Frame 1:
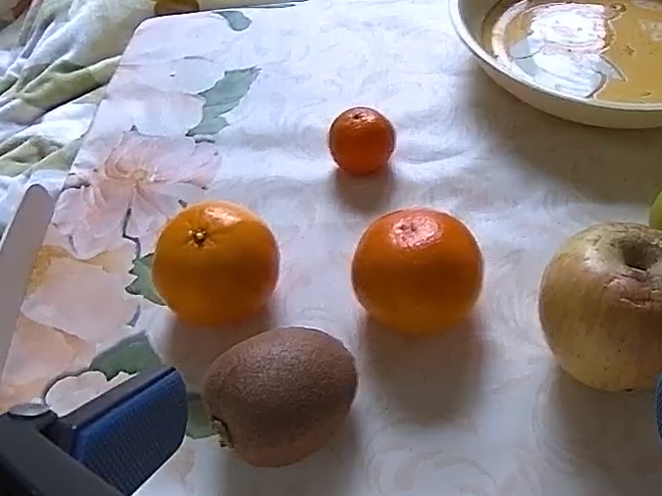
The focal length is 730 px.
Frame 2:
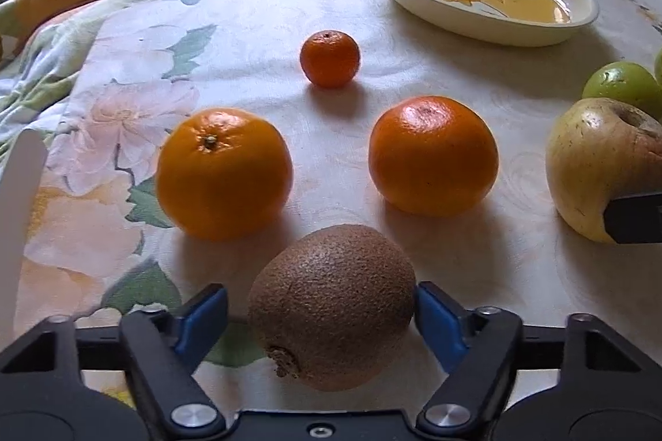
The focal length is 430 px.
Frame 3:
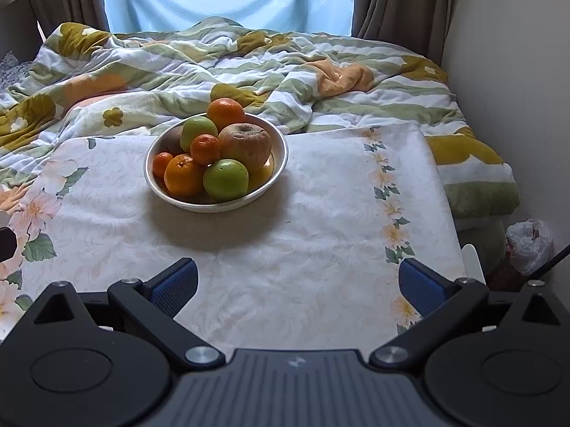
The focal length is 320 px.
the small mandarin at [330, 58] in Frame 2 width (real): 4 centimeters
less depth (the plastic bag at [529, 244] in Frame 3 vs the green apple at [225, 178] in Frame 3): the green apple
